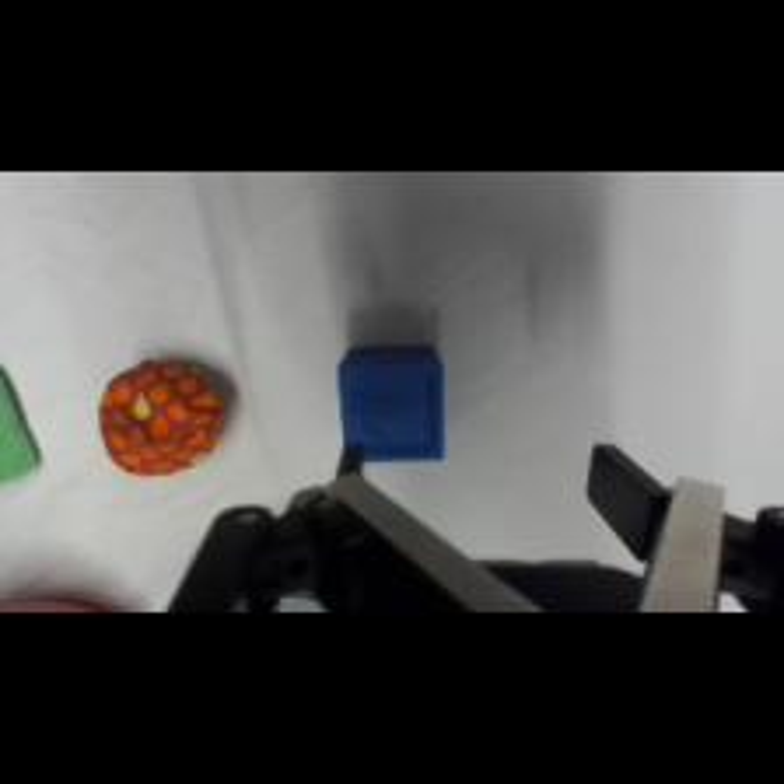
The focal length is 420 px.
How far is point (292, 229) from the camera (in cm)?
24.5
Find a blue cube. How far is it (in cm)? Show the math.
Location: (390, 397)
Opposite edges: (341, 404), (442, 404)
Span in the image = 442 − 341 = 101 px
Physical span ≈ 5.2 cm
Depth = focal length × physical span / span in the image = 420 × 5.2 / 101 = 21.6 cm
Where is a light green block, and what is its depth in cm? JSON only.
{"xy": [19, 446], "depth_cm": 27.4}
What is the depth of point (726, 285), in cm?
24.9
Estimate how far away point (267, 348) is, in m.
0.26
